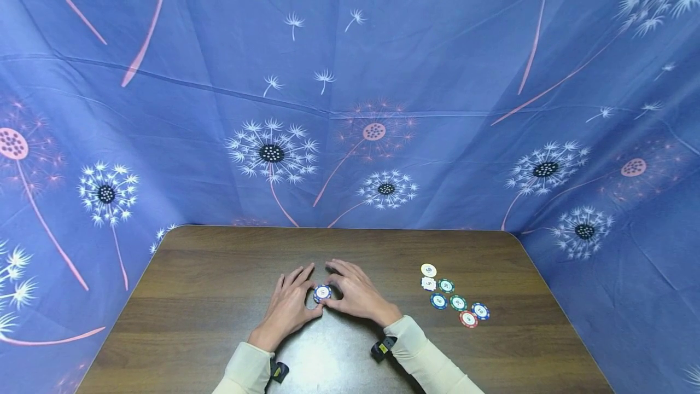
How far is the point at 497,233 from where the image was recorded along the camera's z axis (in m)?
0.788

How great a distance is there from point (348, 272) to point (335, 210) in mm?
193

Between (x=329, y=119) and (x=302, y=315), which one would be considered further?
(x=302, y=315)

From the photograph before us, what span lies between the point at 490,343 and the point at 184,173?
2.573 feet

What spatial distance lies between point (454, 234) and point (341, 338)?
0.462m

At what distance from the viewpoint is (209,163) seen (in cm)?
53.0

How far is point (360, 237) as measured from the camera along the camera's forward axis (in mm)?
727

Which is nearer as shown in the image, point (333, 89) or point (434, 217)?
point (333, 89)

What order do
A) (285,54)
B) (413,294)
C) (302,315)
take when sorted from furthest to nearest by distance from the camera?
(413,294) > (302,315) > (285,54)

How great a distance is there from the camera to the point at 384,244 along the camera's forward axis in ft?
2.347

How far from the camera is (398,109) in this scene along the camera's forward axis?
1.451ft

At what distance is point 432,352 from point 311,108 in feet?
1.661

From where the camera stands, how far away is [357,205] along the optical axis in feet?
2.176

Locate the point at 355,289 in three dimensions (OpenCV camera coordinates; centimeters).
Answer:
(2.5, 20.5, 51.0)

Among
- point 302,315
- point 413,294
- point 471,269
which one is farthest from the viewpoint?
point 471,269

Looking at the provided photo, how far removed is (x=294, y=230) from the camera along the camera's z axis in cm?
72.8

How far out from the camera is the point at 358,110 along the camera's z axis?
1.455ft

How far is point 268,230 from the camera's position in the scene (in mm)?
717

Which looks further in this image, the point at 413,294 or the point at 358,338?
the point at 413,294

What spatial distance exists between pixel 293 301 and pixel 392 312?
0.194 m

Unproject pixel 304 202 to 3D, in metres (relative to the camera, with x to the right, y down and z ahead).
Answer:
(-0.098, 0.013, 0.643)

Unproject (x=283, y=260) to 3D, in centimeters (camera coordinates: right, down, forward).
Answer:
(-15.3, 18.1, 65.3)

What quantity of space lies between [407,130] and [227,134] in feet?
1.111
